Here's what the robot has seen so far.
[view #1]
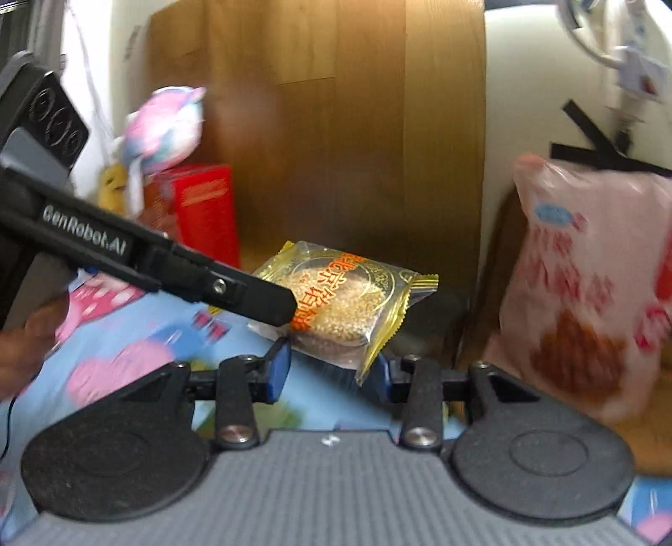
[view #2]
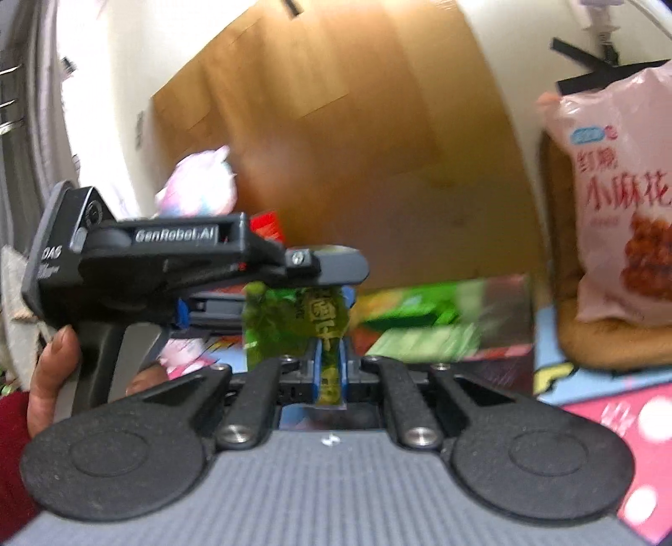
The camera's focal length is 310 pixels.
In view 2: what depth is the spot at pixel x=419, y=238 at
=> Approximately 387 mm.
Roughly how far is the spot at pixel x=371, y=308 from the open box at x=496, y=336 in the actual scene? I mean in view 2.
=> They're about 140 mm apart.
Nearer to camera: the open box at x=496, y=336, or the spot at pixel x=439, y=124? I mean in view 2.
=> The closer one is the open box at x=496, y=336.
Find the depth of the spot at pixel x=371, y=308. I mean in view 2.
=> That's 296 mm.
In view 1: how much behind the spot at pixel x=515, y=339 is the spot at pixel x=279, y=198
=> Looks like 159 mm.
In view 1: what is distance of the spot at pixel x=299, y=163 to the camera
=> It's about 387 mm away.
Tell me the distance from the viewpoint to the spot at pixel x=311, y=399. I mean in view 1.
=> It's 275 mm away.
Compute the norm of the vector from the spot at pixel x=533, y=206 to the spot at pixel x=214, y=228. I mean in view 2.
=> They're about 331 mm apart.
